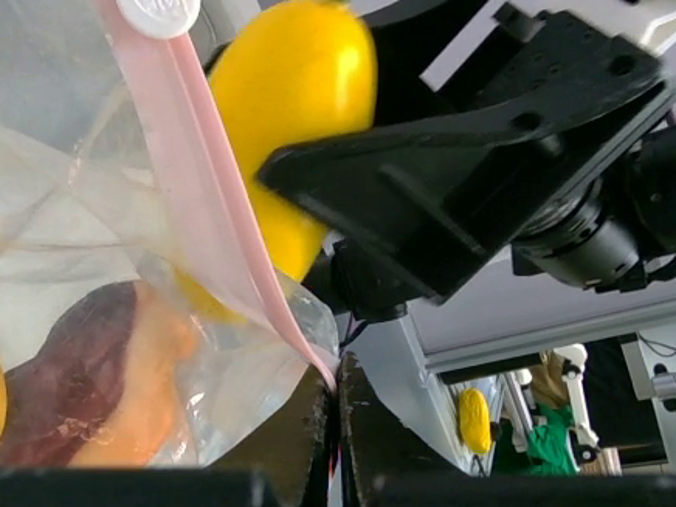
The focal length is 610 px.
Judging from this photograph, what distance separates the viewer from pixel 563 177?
0.642 feet

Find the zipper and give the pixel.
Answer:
(213, 193)

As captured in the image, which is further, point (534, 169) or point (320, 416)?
point (534, 169)

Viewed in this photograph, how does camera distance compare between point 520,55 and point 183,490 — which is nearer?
point 183,490

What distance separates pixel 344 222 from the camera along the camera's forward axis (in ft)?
0.634

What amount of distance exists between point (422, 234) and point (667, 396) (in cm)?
101.4

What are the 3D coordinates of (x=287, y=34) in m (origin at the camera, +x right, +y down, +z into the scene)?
(-0.016, -0.070, 0.200)

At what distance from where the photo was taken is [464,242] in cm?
20.8

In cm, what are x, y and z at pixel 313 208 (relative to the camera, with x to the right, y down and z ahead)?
(-0.7, -1.3, 18.7)

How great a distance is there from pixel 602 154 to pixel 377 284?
410mm

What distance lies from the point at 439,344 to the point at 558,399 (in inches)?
26.88

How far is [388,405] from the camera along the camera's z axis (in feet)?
2.617

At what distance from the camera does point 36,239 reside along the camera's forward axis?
0.207 metres

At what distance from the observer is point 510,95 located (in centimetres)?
23.7

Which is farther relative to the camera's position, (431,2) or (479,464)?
(479,464)

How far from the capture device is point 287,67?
19.6cm

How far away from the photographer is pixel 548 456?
1.402 metres

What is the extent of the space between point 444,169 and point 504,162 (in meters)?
0.021
